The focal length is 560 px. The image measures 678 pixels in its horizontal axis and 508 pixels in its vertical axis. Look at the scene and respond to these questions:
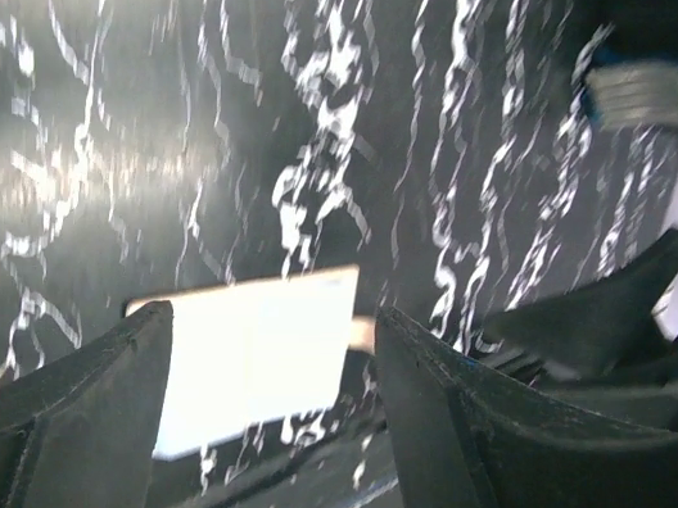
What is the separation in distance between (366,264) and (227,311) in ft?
0.369

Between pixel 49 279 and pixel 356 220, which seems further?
pixel 356 220

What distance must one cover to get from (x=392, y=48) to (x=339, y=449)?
307 millimetres

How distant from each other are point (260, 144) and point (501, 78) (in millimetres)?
202

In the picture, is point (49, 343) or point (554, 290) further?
point (554, 290)

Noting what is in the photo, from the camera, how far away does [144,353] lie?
11.7 centimetres

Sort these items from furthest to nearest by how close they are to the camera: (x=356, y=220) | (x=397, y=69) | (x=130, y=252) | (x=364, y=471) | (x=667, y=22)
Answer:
(x=364, y=471)
(x=667, y=22)
(x=356, y=220)
(x=397, y=69)
(x=130, y=252)

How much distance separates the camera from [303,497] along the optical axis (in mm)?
445

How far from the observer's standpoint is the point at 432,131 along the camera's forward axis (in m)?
0.380

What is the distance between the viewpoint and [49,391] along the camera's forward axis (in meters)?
0.082

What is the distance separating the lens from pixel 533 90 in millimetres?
435

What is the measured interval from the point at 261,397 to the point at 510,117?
0.274 metres

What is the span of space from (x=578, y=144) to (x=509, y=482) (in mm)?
491

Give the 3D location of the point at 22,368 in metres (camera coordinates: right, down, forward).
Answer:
(-0.155, 0.057, 0.256)

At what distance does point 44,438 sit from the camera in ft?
0.220

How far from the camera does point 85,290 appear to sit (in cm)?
26.3

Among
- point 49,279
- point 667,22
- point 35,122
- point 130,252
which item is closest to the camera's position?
point 35,122

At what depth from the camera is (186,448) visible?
330 millimetres

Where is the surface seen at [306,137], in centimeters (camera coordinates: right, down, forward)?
(-1.9, -6.6, 31.6)

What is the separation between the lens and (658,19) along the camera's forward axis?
0.417m

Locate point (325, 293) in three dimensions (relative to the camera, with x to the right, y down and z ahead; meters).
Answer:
(-0.010, 0.025, 0.360)

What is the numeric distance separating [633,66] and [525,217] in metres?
0.138

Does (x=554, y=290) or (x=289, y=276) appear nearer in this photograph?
(x=289, y=276)
